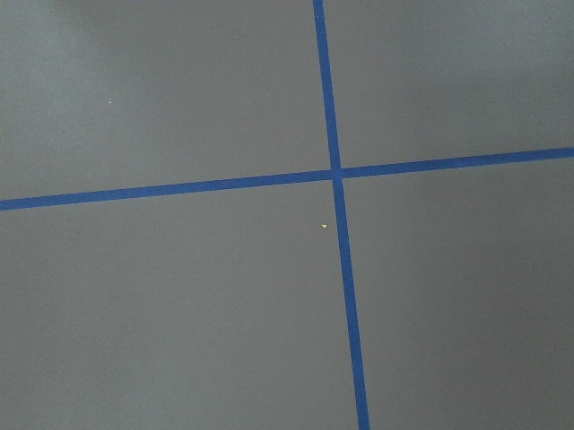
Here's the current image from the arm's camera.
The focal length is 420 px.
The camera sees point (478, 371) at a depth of 15.2 in.
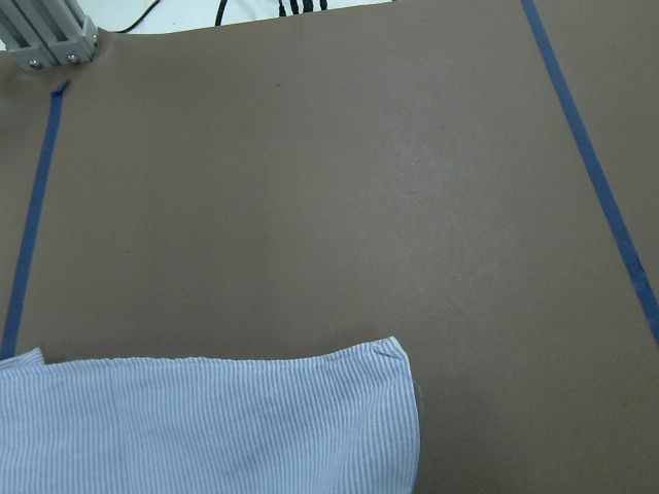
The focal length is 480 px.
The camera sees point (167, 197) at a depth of 13.6 in.
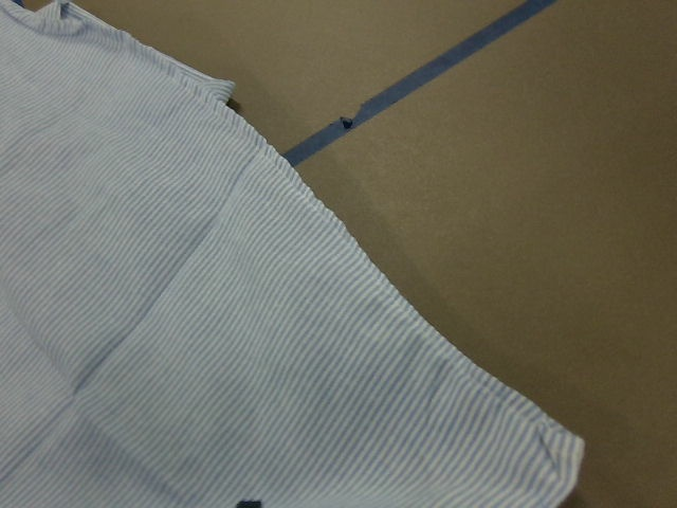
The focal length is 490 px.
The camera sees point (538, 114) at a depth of 8.4 in.
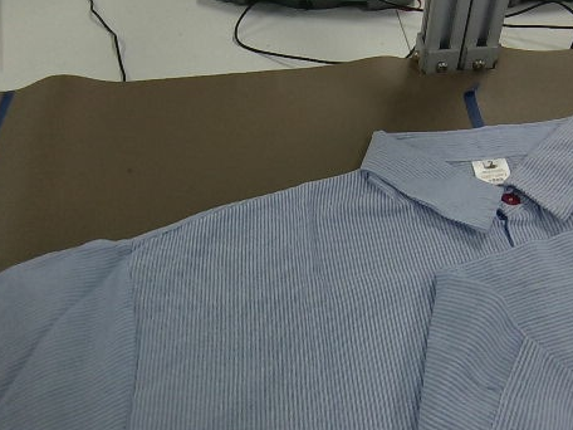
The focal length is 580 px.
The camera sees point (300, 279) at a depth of 14.7 in.
